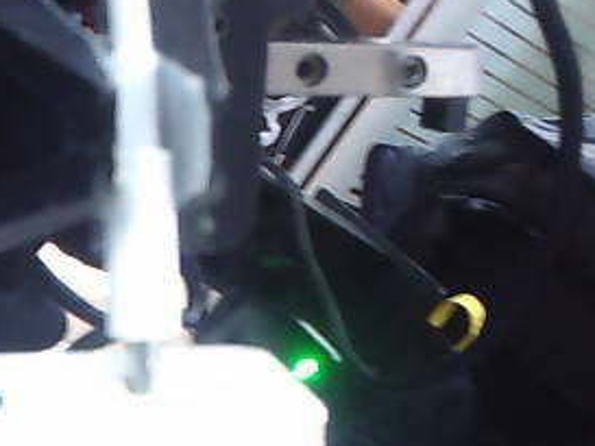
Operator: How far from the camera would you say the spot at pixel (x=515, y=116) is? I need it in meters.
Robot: I'd estimate 1.146 meters.
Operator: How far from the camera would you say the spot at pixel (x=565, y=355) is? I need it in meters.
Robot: I'd estimate 1.062 meters.
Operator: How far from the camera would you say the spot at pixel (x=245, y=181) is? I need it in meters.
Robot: I'd estimate 0.175 meters.
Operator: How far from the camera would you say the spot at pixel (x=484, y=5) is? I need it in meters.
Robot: I'd estimate 1.614 meters.
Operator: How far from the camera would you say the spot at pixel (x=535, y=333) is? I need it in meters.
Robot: I'd estimate 1.087 meters.
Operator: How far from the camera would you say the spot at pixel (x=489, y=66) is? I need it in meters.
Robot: I'd estimate 1.663 meters.
